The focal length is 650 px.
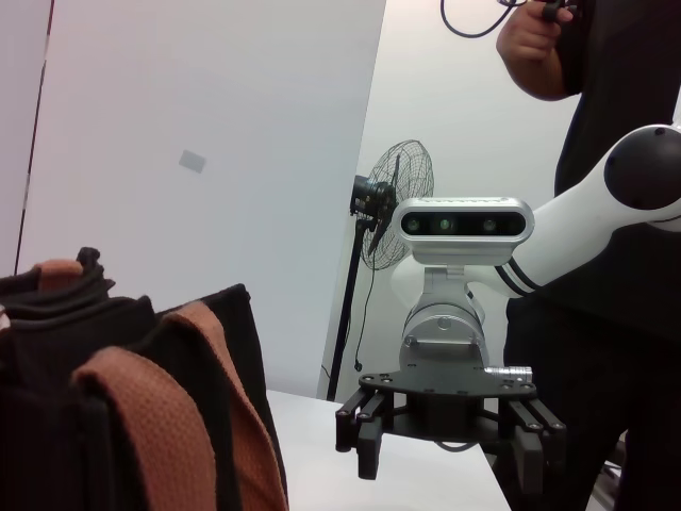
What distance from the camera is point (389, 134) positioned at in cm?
238.7

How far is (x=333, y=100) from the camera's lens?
0.793 metres

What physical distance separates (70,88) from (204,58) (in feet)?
0.556

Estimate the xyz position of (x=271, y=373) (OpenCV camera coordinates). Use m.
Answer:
(-0.079, 0.148, 0.832)

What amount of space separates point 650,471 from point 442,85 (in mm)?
1712

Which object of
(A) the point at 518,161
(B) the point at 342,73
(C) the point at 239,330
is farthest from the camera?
(A) the point at 518,161

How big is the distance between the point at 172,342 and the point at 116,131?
61.3 centimetres

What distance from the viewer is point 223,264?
0.816 metres

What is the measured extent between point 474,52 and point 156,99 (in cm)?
176.7

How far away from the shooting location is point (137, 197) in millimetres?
812

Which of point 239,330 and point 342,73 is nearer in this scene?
point 239,330

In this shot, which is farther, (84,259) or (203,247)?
(203,247)

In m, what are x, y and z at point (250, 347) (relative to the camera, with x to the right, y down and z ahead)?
(-0.041, 0.044, 0.318)

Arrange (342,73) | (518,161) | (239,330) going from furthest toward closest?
(518,161) > (342,73) > (239,330)

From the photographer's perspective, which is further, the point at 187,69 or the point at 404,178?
the point at 404,178

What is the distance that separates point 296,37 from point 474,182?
1.677m

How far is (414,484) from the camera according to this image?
61.9 cm

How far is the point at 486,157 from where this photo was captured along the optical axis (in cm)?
235.5

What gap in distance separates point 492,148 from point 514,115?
13.9 cm

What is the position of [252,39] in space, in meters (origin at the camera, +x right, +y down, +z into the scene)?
(-0.098, -0.266, 0.793)

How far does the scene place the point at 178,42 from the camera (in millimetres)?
798

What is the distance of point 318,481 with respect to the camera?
0.591 m

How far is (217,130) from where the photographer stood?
2.632ft
